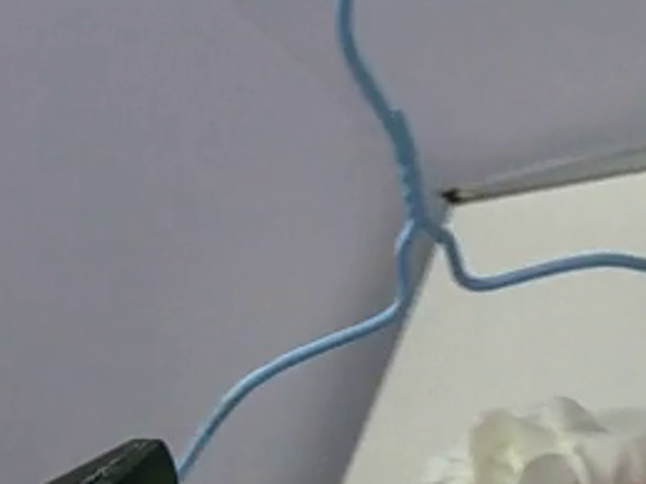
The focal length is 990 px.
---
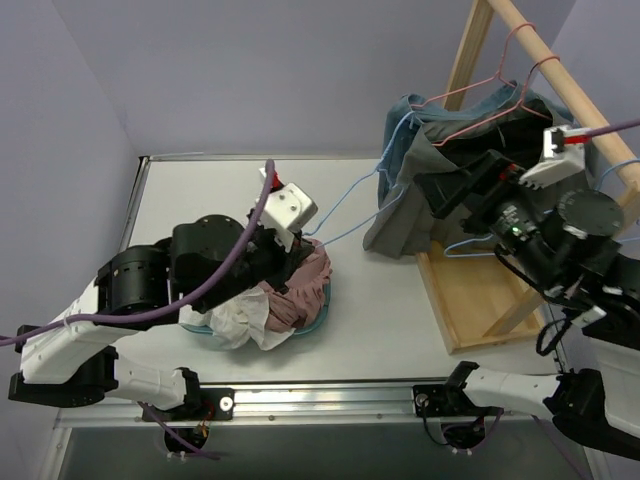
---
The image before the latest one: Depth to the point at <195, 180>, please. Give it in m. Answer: 1.022
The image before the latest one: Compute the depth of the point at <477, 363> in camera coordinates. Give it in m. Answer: 0.987
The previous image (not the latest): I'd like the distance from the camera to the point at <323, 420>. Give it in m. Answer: 1.071
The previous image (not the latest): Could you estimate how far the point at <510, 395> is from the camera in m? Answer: 0.923
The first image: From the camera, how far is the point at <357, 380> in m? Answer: 1.108
